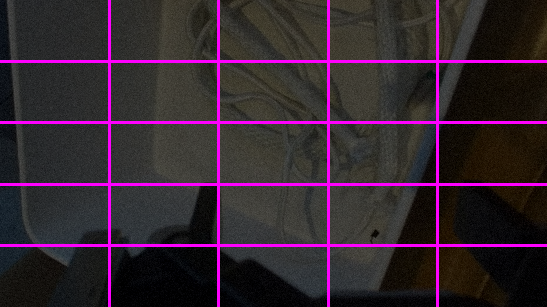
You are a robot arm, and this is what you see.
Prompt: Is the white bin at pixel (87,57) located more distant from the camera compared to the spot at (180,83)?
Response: No.

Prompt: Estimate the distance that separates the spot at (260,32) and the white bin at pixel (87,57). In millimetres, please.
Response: About 154 mm.

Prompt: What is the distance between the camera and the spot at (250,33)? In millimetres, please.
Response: About 391 mm.

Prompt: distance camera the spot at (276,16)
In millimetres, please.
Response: About 374 mm.

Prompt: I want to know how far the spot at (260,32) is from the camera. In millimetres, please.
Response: About 387 mm.

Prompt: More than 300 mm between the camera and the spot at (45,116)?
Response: Yes.

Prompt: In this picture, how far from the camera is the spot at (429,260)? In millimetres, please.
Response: About 380 mm.

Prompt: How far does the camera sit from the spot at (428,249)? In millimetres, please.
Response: About 379 mm.

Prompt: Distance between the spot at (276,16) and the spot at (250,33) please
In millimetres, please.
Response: About 31 mm.

